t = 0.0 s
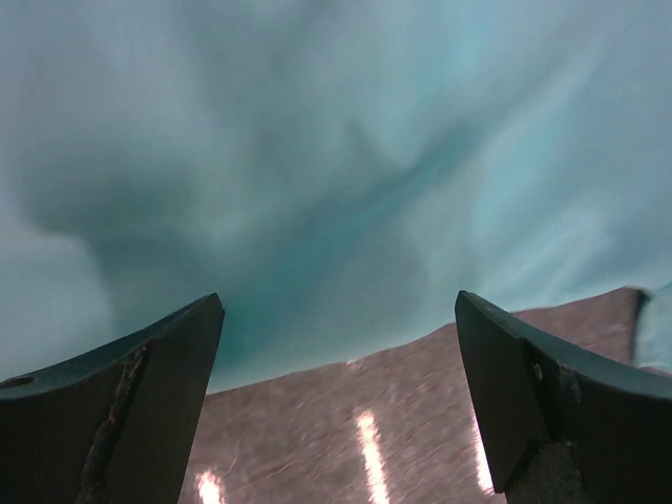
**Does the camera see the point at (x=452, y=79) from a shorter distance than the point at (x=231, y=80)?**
No

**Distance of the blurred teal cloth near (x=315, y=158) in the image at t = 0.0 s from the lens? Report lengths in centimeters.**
15.8 cm

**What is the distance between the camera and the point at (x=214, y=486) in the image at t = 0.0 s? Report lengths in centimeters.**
18.0 cm

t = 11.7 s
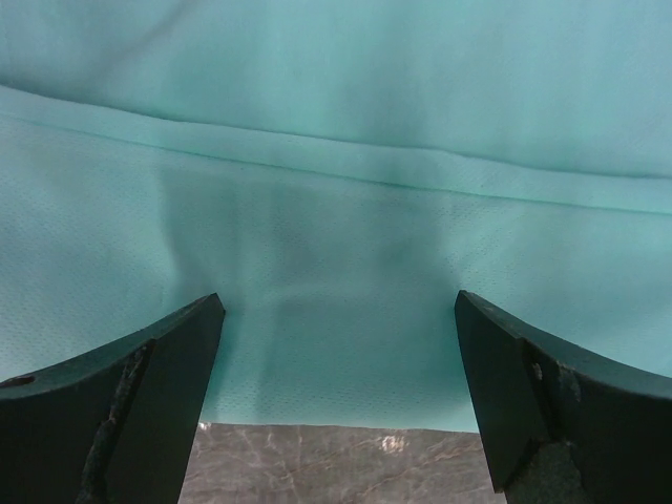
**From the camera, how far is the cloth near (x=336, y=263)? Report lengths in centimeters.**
14.9 cm

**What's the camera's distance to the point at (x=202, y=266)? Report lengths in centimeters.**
14.7 cm

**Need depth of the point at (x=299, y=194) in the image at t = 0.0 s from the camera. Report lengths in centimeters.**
16.0 cm

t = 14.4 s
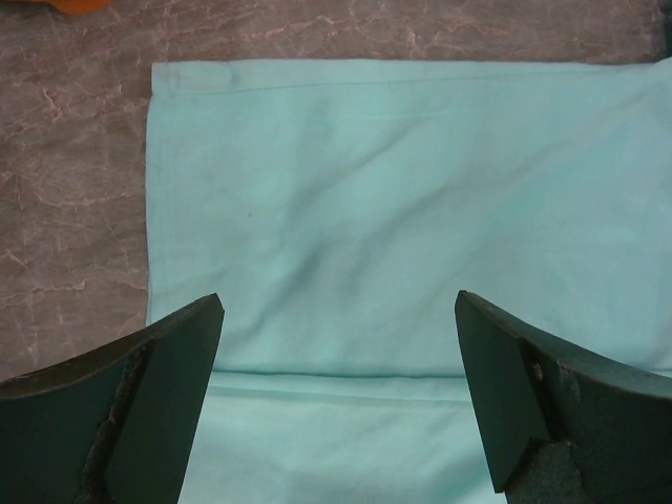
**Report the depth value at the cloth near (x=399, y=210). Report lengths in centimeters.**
28.1 cm

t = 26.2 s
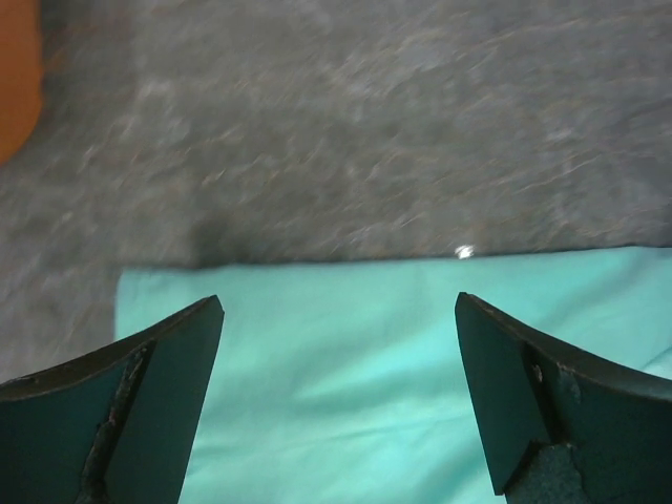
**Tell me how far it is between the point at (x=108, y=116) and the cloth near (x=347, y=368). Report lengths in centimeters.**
22.3 cm

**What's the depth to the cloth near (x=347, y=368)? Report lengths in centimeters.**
29.0 cm

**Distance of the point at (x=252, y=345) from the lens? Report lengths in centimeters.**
27.3 cm

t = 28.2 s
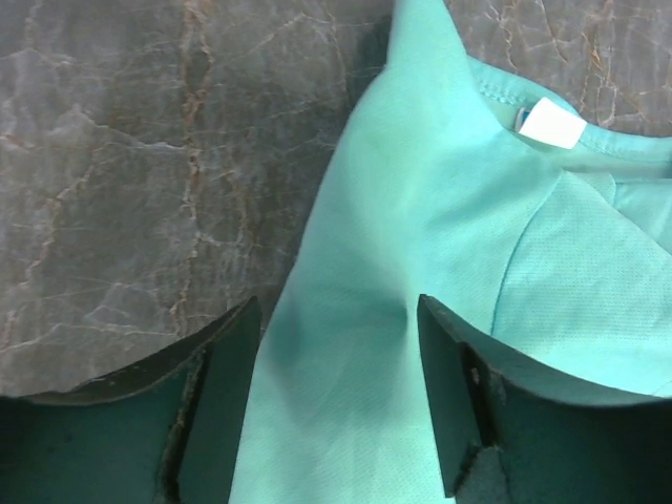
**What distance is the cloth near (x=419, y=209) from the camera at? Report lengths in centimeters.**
16.6 cm

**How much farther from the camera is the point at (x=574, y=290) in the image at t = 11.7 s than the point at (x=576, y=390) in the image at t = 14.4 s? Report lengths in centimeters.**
8.5 cm

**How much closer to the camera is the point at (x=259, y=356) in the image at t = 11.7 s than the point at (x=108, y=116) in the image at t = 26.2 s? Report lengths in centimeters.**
10.0 cm

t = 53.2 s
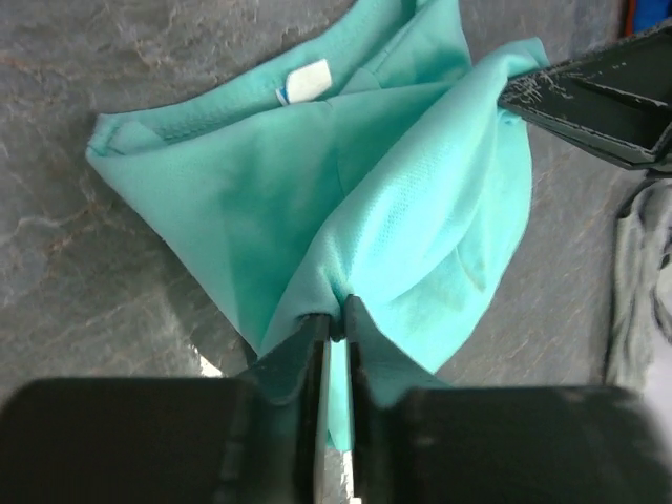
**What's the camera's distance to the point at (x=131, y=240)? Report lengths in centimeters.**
17.0 cm

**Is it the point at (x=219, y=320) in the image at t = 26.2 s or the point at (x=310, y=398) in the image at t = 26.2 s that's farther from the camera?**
The point at (x=310, y=398) in the image at t = 26.2 s

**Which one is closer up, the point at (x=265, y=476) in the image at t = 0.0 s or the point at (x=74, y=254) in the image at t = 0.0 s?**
The point at (x=74, y=254) in the image at t = 0.0 s

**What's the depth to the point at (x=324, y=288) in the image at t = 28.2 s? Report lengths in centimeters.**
14.8 cm

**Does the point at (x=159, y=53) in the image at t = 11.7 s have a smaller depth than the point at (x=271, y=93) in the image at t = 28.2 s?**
Yes

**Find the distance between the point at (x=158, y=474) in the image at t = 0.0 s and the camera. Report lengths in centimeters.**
9.9 cm

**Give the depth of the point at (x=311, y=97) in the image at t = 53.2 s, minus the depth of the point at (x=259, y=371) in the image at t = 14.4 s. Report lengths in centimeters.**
-7.2 cm

